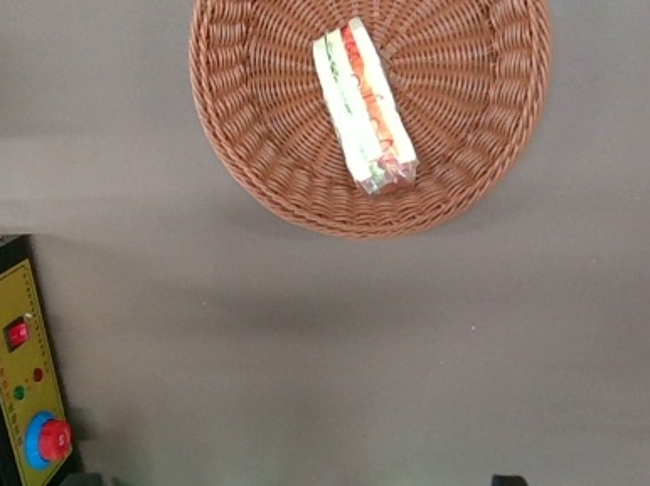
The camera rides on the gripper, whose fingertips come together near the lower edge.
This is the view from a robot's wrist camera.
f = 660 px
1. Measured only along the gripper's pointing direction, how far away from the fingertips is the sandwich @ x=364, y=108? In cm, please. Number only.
36.3
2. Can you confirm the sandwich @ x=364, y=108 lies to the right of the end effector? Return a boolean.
true
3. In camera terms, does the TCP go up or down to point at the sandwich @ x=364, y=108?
up
